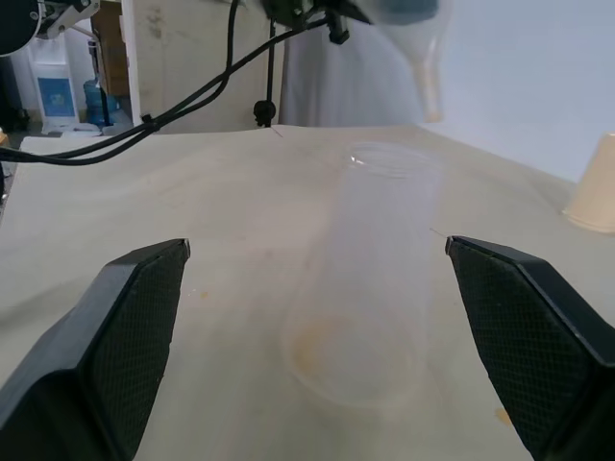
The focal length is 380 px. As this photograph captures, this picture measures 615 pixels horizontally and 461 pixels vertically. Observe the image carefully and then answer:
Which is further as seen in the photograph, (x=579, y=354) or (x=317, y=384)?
(x=317, y=384)

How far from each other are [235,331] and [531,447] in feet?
0.63

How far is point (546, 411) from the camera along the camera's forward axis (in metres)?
0.07

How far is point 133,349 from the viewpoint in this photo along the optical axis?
0.220 ft

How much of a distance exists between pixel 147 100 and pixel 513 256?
1.10 m

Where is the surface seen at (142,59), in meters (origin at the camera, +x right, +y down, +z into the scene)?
(-0.410, -0.438, 0.957)

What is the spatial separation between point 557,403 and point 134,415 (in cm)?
7.3

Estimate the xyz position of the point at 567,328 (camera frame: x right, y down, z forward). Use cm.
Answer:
(4.2, 1.6, 6.0)

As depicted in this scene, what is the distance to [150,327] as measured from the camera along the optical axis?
74 mm

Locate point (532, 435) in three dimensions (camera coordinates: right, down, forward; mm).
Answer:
(41, 37, 67)

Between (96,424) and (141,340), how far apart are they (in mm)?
15

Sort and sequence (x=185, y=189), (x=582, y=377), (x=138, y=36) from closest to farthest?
1. (x=582, y=377)
2. (x=185, y=189)
3. (x=138, y=36)

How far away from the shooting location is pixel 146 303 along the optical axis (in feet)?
0.24

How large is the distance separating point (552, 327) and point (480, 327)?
0.87 inches

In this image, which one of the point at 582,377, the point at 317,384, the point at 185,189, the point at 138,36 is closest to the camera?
the point at 582,377

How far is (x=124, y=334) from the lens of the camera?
0.06 meters

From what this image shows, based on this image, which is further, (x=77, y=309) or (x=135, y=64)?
(x=135, y=64)

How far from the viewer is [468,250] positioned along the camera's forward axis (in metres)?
0.09

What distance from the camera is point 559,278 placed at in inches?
2.79

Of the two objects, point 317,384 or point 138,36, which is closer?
point 317,384

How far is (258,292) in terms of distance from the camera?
27.8 centimetres

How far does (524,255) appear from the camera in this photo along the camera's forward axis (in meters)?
0.08
